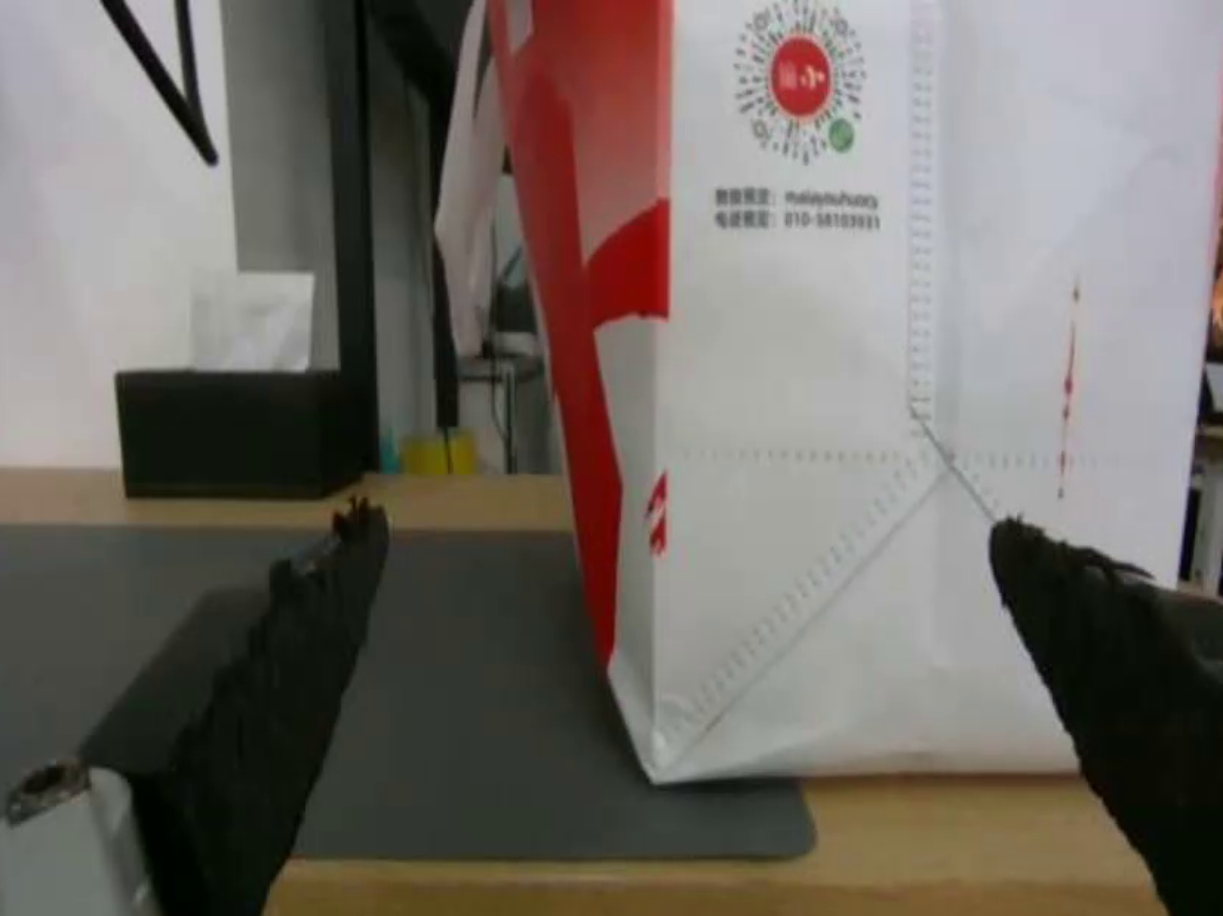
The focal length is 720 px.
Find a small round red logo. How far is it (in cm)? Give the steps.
Pixel: (799, 76)
Opposite edges: (770, 77), (832, 77)
Apparent size = 832 − 770 = 62 px
Physical size ≈ 2.2 cm
Distance = focal length × physical size / apparent size = 720 × 2.2 / 62 = 25.5 cm
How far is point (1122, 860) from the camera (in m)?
0.248
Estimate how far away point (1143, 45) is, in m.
0.244
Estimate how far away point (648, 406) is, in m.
0.258
